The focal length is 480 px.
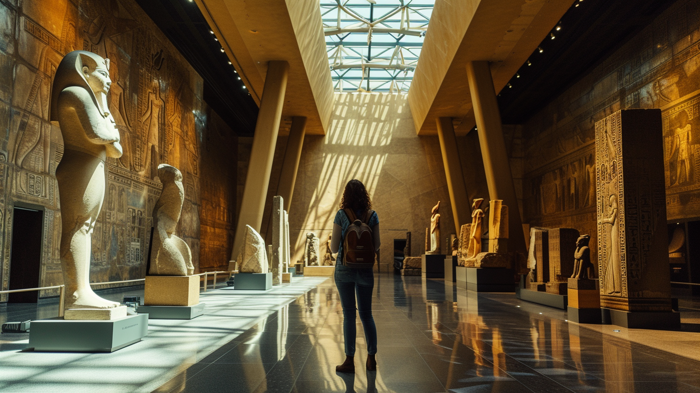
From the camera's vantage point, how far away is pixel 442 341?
6078 mm

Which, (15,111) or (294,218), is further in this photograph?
(294,218)

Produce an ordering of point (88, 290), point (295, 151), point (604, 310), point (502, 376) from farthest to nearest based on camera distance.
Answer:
point (295, 151) → point (604, 310) → point (88, 290) → point (502, 376)

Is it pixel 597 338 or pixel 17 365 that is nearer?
pixel 17 365

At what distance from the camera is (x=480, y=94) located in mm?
20438

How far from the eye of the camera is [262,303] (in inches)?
415

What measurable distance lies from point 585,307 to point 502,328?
76.7 inches

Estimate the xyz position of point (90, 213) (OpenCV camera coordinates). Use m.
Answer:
(-3.00, 0.20, 5.58)

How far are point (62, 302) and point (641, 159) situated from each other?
8.42 m

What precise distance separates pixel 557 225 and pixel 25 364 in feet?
92.2

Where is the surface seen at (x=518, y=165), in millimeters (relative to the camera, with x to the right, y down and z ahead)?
(11678, -2149, 33469)

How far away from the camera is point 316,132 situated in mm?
32406

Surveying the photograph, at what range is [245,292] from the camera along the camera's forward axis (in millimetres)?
13242

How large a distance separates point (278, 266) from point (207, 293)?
3.45 m

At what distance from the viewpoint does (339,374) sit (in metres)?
4.39

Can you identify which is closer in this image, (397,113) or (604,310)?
(604,310)

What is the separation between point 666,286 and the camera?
7.40 meters

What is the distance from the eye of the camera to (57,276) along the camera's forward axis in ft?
41.0

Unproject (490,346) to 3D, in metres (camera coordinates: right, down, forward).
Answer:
(1.67, 1.78, 5.75)

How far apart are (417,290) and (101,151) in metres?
11.3

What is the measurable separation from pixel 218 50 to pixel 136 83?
220 inches

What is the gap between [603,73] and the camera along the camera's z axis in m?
23.0

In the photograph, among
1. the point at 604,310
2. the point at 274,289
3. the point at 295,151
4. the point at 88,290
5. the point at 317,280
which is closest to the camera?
the point at 88,290
